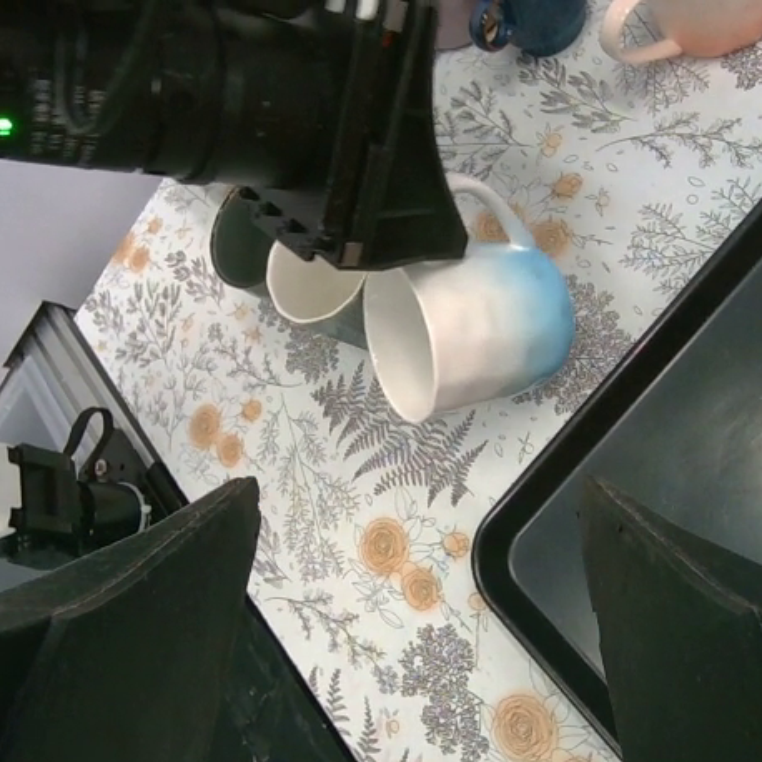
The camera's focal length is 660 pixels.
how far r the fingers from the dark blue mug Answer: 41.2 cm.
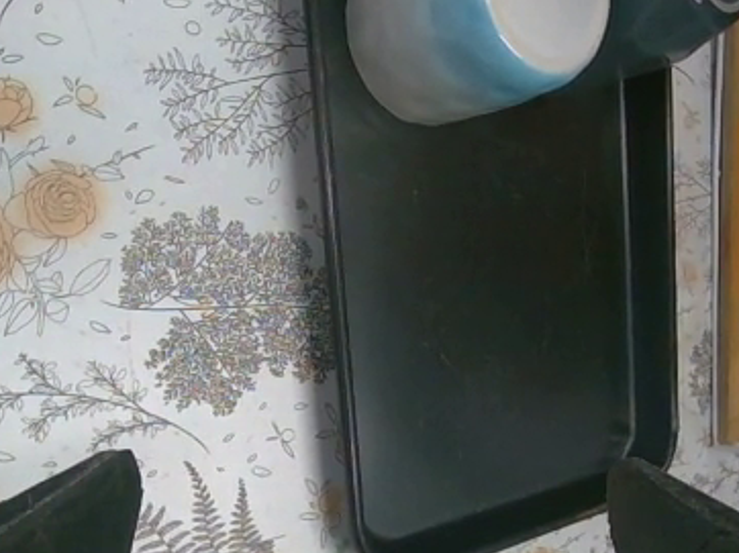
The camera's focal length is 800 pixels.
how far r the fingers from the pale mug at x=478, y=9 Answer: 22.8 cm.
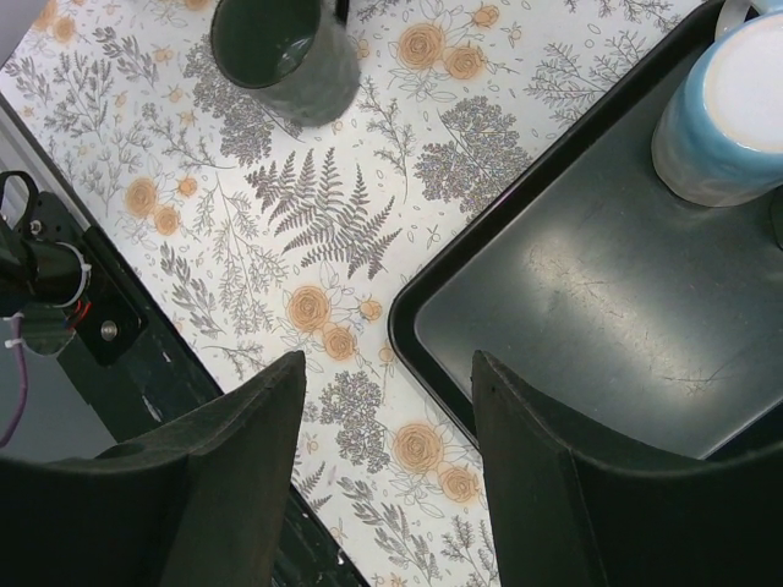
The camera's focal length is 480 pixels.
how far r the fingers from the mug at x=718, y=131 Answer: 22.7 cm.
